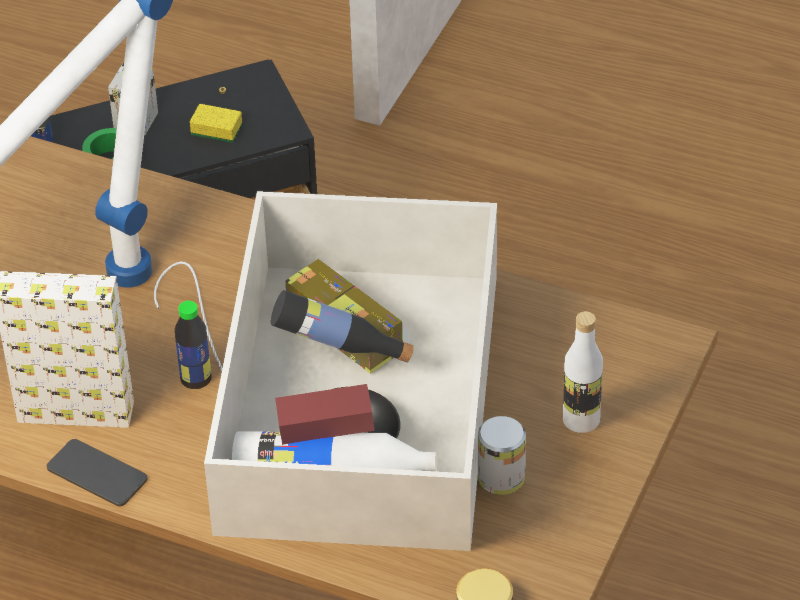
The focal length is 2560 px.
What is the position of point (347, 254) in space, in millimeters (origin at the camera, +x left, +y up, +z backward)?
(89, 77, -4323)

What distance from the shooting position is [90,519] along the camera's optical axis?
16.652 feet

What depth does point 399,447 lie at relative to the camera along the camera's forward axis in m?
3.919

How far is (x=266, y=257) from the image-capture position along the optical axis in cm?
433.5

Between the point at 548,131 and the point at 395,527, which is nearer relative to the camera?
the point at 395,527

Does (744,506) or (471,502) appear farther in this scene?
(744,506)

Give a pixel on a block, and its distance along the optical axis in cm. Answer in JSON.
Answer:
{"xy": [324, 414], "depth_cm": 391.2}

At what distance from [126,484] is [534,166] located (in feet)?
6.545

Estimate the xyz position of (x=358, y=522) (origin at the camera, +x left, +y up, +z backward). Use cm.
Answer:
(6.3, -33.9, -389.7)

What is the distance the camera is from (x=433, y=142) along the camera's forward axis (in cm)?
584.2

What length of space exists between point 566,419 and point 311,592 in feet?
3.367

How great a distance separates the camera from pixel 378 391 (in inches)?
163.59

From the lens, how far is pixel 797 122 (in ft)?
19.238

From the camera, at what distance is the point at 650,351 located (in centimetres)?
420.9

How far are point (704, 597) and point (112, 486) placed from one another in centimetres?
139.3

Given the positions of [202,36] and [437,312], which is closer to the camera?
[437,312]

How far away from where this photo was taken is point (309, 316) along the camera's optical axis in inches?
159.33

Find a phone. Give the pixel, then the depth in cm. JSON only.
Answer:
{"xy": [97, 472], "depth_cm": 403.8}

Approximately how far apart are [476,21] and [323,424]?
241.2cm
